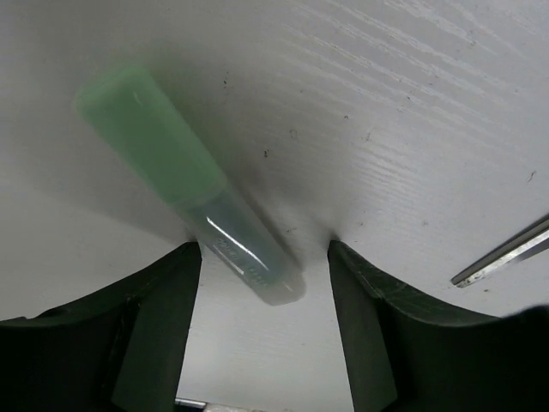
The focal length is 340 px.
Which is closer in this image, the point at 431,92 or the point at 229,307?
the point at 431,92

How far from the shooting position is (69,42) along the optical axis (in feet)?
0.300

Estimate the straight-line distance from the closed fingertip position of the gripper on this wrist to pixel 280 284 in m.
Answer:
0.023

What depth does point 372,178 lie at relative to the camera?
12.2 cm

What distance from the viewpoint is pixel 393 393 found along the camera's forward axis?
7.3cm

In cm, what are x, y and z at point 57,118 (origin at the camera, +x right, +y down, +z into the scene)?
(-7.0, -3.0, 10.6)

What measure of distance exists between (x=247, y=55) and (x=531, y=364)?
9.1 centimetres

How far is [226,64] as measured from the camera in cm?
9.5

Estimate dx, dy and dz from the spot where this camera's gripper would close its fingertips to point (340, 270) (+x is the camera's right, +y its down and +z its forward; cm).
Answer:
(2.9, 0.6, -2.4)

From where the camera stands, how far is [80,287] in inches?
6.63

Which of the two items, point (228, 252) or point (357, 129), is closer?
point (357, 129)

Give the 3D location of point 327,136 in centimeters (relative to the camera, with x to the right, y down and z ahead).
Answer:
(1.7, -2.5, 11.1)

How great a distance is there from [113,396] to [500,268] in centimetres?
16.4

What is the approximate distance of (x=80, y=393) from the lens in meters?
0.064

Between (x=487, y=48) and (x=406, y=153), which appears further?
(x=406, y=153)

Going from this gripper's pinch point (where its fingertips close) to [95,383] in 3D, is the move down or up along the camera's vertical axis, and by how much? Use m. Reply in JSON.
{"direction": "down", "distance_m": 0.018}

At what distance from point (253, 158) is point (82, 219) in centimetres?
7.7

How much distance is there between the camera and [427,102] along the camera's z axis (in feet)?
0.335

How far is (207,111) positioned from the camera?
10.5cm

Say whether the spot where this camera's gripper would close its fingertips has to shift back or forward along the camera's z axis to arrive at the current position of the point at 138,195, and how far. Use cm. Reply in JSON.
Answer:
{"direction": "back", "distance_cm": 2.2}

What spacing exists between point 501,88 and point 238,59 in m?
0.078

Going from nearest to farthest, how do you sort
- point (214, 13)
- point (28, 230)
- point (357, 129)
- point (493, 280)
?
point (214, 13)
point (357, 129)
point (28, 230)
point (493, 280)

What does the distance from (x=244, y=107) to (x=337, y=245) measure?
65mm

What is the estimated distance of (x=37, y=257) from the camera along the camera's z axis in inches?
6.03

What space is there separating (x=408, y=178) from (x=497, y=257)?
0.221 feet

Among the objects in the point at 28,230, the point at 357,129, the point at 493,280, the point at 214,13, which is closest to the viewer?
the point at 214,13

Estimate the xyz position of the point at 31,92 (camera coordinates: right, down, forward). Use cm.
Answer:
(-7.5, -3.6, 10.1)
